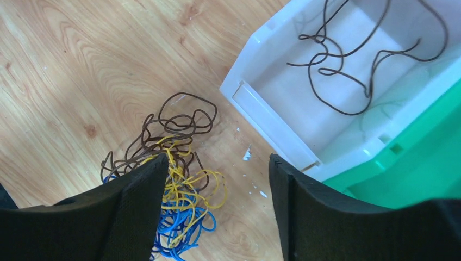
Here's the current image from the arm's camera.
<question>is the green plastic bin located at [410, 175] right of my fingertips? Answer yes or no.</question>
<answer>Yes</answer>
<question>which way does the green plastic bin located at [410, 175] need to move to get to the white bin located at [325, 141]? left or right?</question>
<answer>Left</answer>
